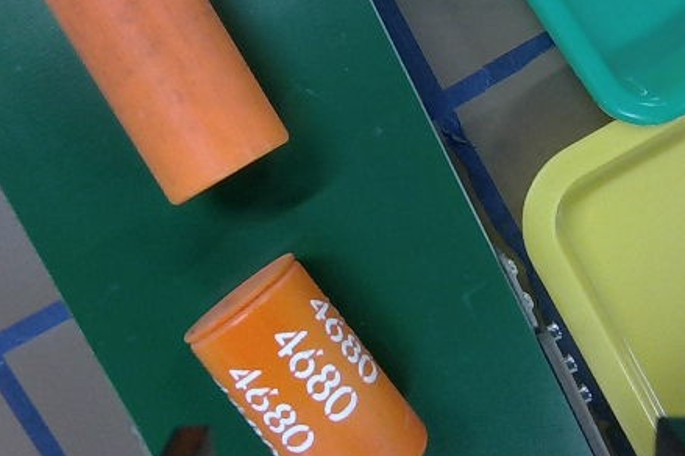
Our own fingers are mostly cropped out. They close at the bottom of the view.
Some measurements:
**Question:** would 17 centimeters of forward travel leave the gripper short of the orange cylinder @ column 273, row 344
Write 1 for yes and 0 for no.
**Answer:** 0

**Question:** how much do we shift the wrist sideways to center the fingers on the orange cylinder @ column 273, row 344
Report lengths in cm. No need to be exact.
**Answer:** 4 to the left

